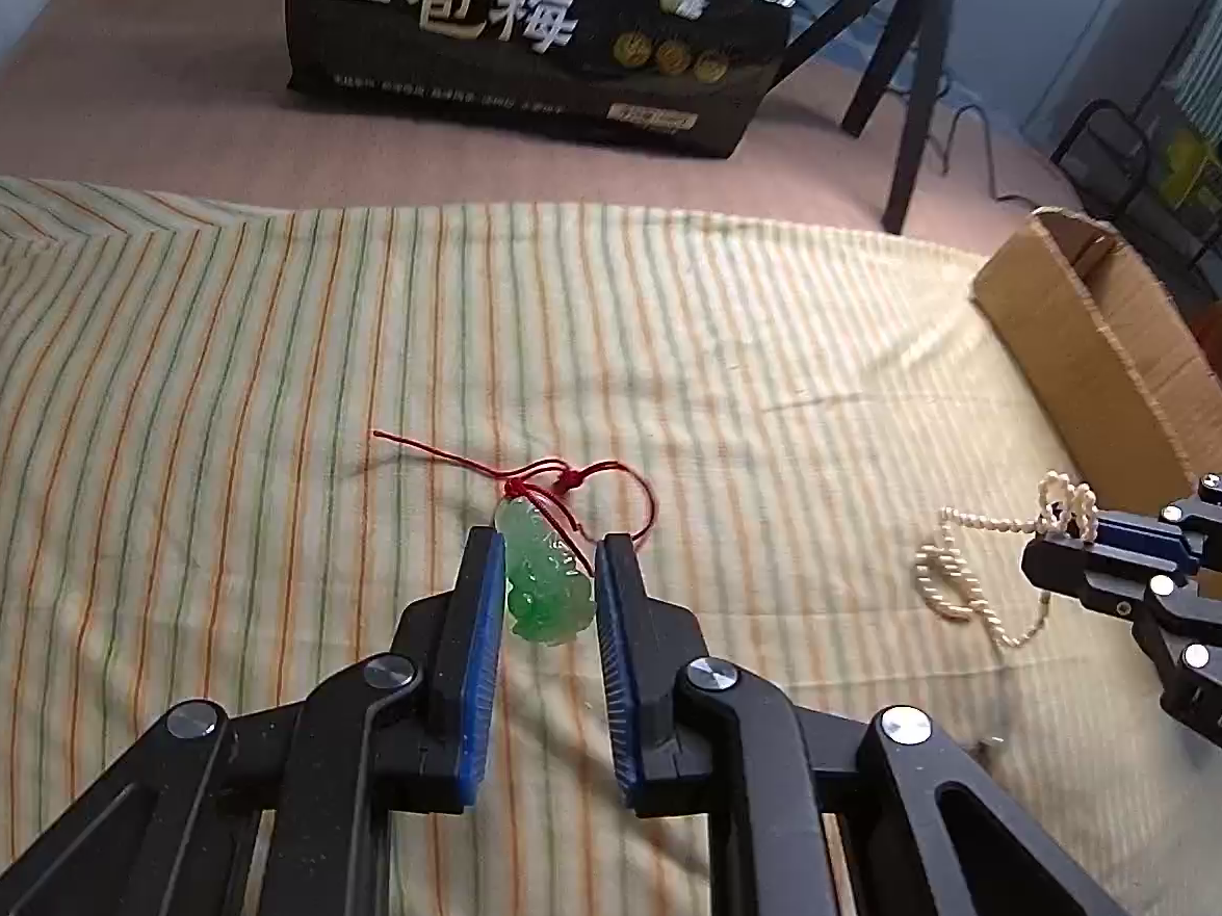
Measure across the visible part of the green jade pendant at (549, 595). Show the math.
Physical size: about 2.6 cm
Opposite edges: (538, 512), (556, 644)
Size in pixels = sqrt((556 - 538)^2 + (644 - 512)^2) = 133 px
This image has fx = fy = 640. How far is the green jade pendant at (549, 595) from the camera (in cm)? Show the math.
Distance from the camera = focal length * physical size / size in pixels = 640 * 2.6 / 133 = 12.5 cm
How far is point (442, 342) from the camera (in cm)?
20.4
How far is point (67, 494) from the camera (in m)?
0.14
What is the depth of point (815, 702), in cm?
15.9
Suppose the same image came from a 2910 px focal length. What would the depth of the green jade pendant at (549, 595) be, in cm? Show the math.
Distance from the camera = focal length * physical size / size in pixels = 2910 * 2.6 / 133 = 56.9 cm
